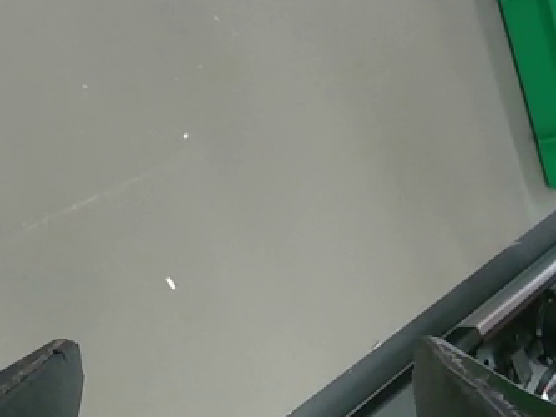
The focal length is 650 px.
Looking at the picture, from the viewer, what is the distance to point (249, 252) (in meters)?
0.423

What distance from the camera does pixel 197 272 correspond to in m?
0.401

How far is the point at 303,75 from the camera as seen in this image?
18.05 inches

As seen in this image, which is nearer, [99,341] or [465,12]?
[99,341]

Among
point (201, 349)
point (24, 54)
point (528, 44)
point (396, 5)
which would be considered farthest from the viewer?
point (528, 44)

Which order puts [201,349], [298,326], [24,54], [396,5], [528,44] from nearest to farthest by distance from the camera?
[24,54] → [201,349] → [298,326] → [396,5] → [528,44]

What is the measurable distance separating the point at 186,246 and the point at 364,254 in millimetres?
145

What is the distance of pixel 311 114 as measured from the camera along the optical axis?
461 millimetres

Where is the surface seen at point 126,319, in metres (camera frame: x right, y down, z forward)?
(-0.088, 0.064, 0.371)

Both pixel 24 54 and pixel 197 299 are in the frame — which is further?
pixel 197 299

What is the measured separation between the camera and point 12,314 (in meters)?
0.335

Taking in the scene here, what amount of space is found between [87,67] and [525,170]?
0.394 m

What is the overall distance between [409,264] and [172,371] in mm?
210

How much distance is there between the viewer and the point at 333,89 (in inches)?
18.64

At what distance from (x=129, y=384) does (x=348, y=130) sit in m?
0.235

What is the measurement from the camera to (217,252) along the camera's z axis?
0.410m

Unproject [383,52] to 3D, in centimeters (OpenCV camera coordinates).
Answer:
(7.8, -11.5, 50.3)

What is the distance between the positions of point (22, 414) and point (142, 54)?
31.4 cm

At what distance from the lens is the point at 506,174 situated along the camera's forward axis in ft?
1.890

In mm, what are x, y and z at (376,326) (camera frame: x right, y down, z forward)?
(72, 87, 481)

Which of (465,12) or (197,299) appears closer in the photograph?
(197,299)

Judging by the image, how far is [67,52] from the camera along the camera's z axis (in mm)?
366

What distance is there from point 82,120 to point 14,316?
11.5 centimetres
